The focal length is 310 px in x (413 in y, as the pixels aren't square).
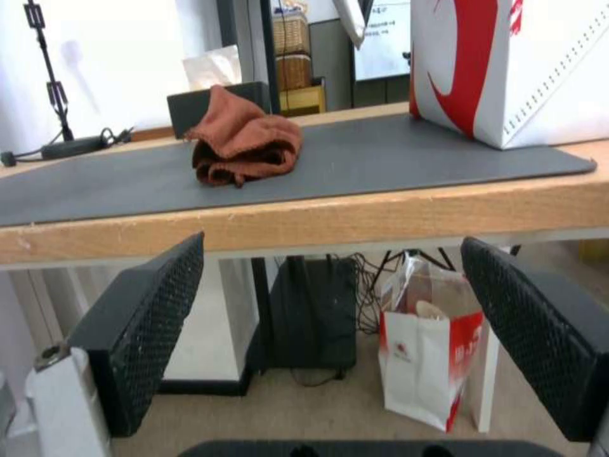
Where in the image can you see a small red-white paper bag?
(425, 355)

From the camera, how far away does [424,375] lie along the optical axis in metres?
0.954

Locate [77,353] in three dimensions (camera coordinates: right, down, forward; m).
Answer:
(-0.050, 0.020, 0.067)

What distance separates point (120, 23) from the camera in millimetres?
863

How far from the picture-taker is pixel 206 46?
0.964 m

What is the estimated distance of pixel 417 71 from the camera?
431 millimetres

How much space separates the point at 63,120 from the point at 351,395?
42.53 inches

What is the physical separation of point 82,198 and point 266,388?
0.994m

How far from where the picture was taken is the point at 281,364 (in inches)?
47.08

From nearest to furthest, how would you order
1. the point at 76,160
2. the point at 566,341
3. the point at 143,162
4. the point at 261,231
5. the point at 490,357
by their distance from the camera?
the point at 566,341 < the point at 261,231 < the point at 143,162 < the point at 76,160 < the point at 490,357

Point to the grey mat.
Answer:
(380, 159)

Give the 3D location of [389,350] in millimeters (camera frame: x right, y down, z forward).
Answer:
(274, 290, 1001)

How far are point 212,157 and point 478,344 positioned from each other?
0.947m

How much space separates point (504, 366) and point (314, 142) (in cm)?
109.0

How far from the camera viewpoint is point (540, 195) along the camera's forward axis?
0.609 ft

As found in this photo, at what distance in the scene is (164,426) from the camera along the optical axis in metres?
1.112

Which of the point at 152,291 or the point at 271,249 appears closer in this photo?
the point at 152,291

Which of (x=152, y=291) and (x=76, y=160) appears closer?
(x=152, y=291)

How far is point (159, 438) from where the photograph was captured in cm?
107.2
